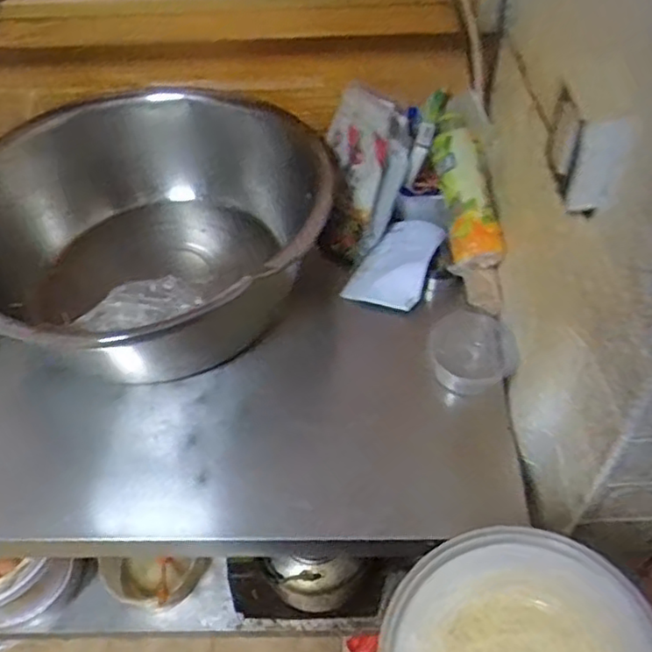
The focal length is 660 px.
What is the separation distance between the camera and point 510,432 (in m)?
0.756

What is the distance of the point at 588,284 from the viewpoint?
56.0cm

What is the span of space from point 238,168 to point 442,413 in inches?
18.16

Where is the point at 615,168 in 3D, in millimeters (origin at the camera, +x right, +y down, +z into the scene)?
(205, -111, 467)

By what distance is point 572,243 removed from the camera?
613mm

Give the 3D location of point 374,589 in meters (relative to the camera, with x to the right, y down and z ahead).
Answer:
(0.087, 0.469, 1.176)

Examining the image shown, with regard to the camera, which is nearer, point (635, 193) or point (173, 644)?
point (635, 193)

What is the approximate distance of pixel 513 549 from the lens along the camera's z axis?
0.430 meters

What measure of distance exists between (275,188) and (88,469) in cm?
46.9

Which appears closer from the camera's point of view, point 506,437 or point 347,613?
point 506,437

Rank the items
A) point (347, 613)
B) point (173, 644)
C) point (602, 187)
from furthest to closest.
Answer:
point (173, 644) > point (347, 613) > point (602, 187)

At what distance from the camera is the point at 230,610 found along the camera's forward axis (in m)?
1.239

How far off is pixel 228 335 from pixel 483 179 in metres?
0.417

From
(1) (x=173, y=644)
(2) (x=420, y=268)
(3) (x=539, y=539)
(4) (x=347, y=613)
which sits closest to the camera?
(3) (x=539, y=539)

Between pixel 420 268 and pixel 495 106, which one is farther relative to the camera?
pixel 420 268

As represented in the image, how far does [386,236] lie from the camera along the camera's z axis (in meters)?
0.958

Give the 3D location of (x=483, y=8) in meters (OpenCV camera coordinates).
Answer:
(0.182, -0.367, 0.763)

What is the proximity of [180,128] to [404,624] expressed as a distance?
79.0cm

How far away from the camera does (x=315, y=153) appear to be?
2.891 feet

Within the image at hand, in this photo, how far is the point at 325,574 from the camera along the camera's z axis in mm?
1123

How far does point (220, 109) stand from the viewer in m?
0.952

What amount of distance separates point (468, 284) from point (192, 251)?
16.02 inches

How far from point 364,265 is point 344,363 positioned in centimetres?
20.9
